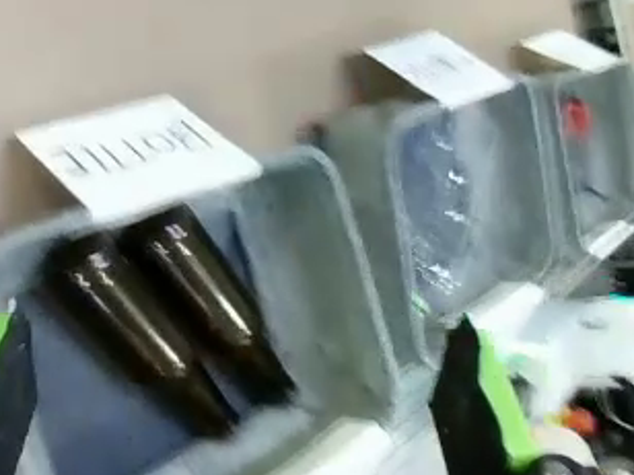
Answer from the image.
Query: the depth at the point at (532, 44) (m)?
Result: 0.952 meters or so.
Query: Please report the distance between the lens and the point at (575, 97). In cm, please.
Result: Looks like 107.7 centimeters.
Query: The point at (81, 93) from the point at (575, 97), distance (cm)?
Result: That's roughly 81.4 centimeters.
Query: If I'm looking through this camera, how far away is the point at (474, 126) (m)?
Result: Somewhere near 0.829 meters.
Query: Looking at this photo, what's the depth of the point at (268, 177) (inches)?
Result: 22.5 inches from the camera.
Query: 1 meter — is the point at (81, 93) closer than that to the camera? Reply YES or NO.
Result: YES
